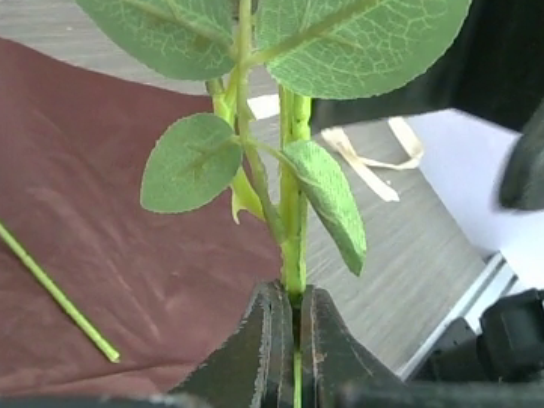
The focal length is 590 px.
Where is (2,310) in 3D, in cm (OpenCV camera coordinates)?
(-16.8, 6.7, 37.7)

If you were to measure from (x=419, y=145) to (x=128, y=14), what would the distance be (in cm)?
76.9

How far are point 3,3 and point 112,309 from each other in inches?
11.14

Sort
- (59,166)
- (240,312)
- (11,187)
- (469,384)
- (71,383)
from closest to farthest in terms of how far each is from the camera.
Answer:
(71,383)
(11,187)
(59,166)
(240,312)
(469,384)

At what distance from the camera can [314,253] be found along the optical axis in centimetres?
59.4

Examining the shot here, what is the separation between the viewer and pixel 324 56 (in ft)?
0.37

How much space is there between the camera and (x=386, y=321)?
613mm

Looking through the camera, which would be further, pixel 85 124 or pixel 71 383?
pixel 85 124

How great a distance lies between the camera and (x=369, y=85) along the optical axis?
112 mm

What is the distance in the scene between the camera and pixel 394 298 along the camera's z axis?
640mm

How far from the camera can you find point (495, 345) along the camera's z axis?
0.54 m

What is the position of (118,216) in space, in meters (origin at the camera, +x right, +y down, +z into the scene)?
(-0.119, 0.010, 0.469)

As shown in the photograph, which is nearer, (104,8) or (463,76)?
(104,8)

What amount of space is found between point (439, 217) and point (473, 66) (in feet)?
2.10

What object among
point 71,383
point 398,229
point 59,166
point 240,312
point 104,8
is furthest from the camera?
point 398,229

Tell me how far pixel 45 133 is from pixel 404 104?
1.198 feet

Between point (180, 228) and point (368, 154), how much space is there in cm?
34.3

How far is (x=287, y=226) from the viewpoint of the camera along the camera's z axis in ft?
0.43

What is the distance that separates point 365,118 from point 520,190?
2.27 inches

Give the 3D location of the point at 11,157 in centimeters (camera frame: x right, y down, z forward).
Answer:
(-18.7, -3.3, 43.7)

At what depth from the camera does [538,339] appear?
0.51 meters

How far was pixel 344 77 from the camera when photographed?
11.2 centimetres
